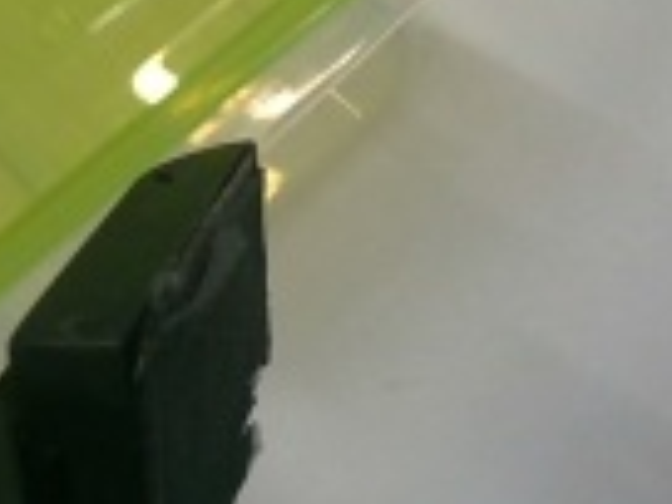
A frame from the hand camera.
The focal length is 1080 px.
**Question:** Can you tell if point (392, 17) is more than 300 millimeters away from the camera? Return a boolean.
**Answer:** false

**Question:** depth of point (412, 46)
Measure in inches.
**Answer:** 7.4 inches

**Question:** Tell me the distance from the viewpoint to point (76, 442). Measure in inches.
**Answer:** 2.9 inches

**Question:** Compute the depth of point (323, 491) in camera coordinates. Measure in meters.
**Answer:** 0.160 meters

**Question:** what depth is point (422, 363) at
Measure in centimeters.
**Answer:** 16.4 centimeters

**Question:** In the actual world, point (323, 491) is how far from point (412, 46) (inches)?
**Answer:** 3.1 inches

